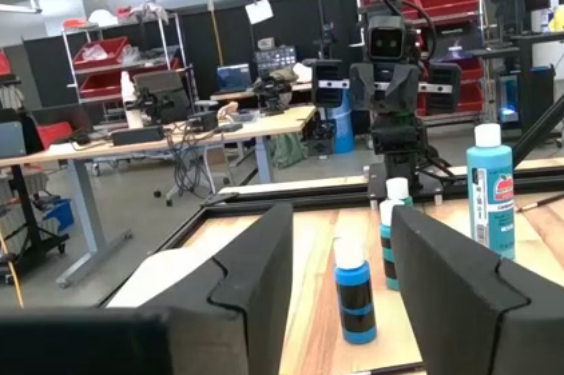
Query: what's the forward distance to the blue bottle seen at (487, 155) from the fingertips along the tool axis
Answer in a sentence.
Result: Measured along the approach axis, the fingertips are short of the blue bottle seen at (487, 155) by 31.8 cm.
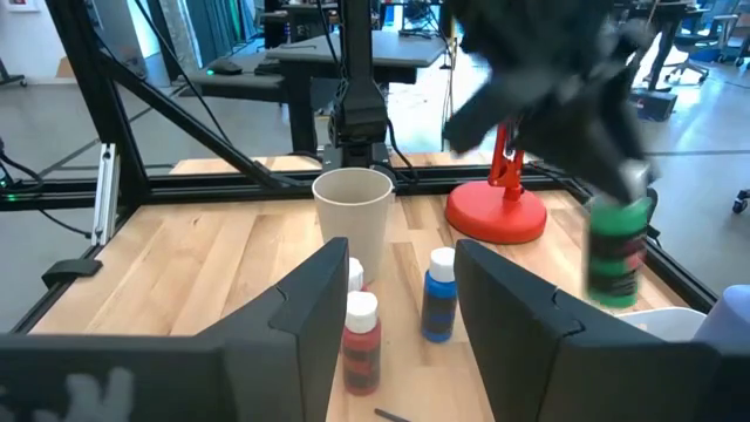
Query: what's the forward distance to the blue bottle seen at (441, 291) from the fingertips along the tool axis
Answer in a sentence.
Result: Measured along the approach axis, the fingertips are short of the blue bottle seen at (441, 291) by 20.6 cm.
